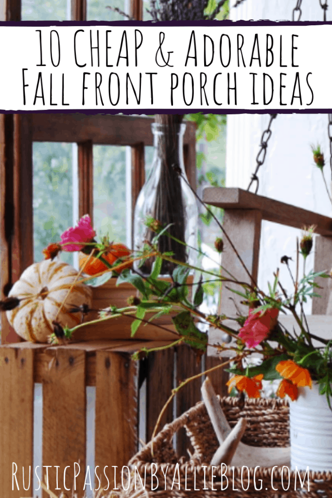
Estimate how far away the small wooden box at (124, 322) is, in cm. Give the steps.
Opposite edges: (71, 338), (178, 337)
Physical size ≈ 17.7 cm
Size in the image = √((178 - 71)² + (338 - 337)²) = 107 px
Focal length ≈ 1170 px
Depth = focal length · physical size / size in the image = 1170 · 17.7 / 107 = 193.5 cm
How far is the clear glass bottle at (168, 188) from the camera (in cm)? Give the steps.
Opposite edges: (174, 115), (174, 258)
Physical size ≈ 23.9 cm
Size in the image = 258 - 115 = 143 px
Depth = focal length · physical size / size in the image = 1170 · 23.9 / 143 = 195.5 cm
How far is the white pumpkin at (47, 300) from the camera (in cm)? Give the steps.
Opposite edges: (8, 294), (91, 294)
Physical size ≈ 13.4 cm
Size in the image = 91 - 8 = 83 px
Depth = focal length · physical size / size in the image = 1170 · 13.4 / 83 = 188.9 cm
